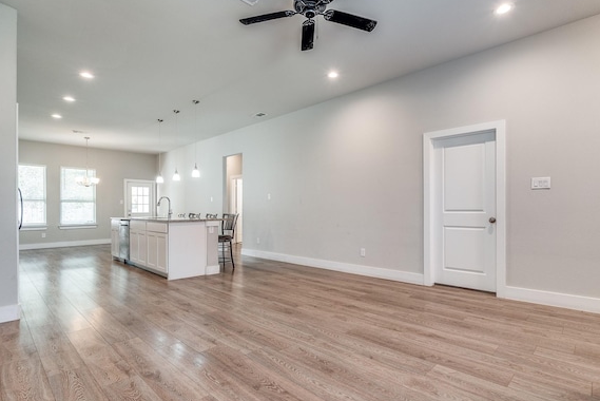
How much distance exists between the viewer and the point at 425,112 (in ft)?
13.7

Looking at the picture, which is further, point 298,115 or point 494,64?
point 298,115

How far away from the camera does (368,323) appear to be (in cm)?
279

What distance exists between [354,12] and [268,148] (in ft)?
12.7

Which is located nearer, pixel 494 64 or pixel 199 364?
pixel 199 364

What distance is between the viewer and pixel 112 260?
6.67m

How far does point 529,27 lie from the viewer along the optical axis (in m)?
3.19

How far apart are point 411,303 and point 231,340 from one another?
1.99m

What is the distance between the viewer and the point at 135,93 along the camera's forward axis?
5.33 meters

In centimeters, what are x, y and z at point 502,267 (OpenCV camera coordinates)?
(237, 78, 345)

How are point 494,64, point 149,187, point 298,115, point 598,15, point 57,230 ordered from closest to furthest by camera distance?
1. point 598,15
2. point 494,64
3. point 298,115
4. point 57,230
5. point 149,187

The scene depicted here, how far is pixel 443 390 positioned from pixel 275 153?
537 cm

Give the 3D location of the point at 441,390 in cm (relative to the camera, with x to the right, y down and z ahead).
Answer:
(83, 111, 172)

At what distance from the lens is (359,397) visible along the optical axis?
5.53ft

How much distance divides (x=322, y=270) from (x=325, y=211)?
3.41 feet

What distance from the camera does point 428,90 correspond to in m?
4.16

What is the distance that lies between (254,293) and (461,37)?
12.6 feet

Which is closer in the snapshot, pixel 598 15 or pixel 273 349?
pixel 273 349

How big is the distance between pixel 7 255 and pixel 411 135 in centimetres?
476

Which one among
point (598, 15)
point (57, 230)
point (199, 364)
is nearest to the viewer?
point (199, 364)

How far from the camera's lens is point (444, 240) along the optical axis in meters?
4.06

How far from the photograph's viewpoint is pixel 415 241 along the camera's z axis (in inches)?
166

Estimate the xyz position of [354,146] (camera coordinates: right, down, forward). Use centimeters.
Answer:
(91, -89, 504)
